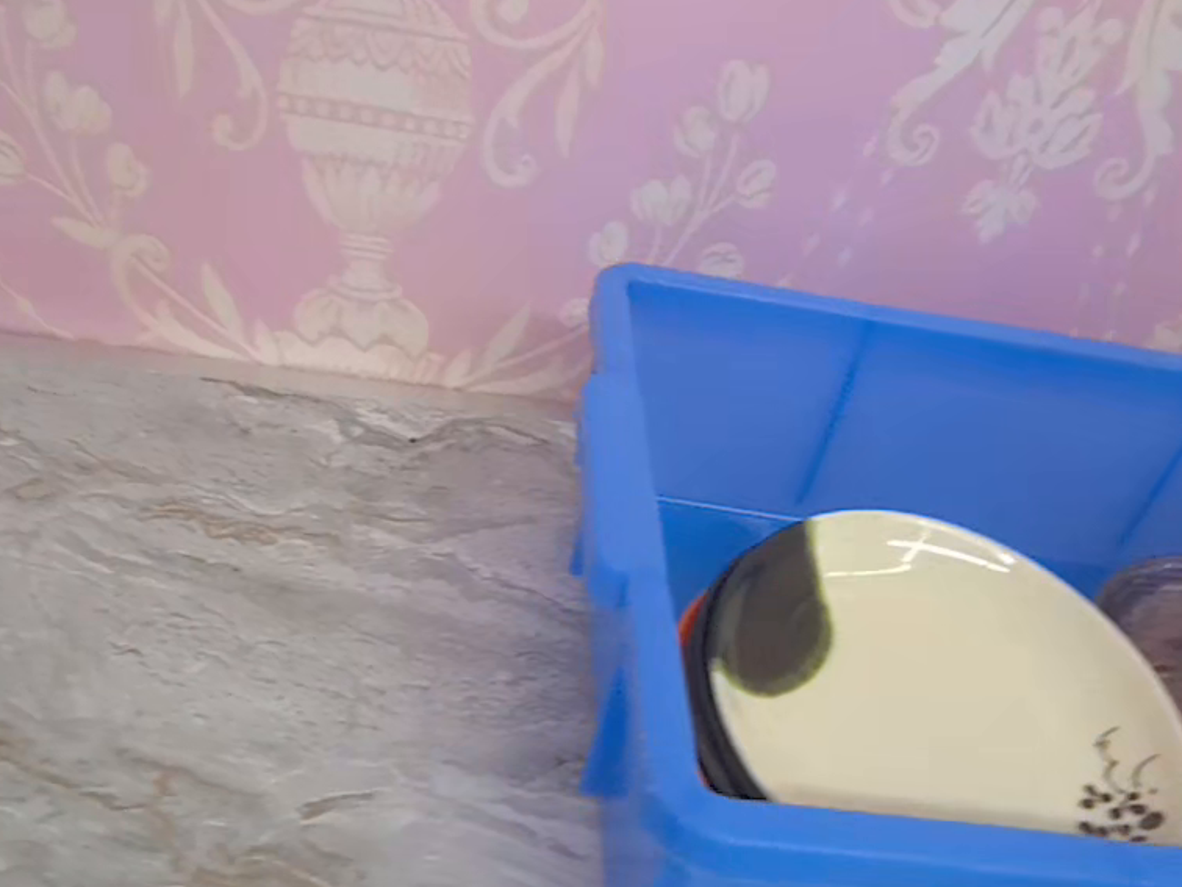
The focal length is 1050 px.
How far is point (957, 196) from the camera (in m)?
0.476
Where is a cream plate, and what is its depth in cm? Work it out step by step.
Pixel: (929, 684)
Edge pixels: (706, 642), (1166, 693)
Apparent size = sqrt((1166 - 706)**2 + (693 - 642)**2) = 463 px
Physical size ~ 15.3 cm
Distance = focal length * physical size / apparent size = 1050 * 15.3 / 463 = 34.7 cm
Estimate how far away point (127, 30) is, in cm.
42.1
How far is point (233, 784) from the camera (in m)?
0.323
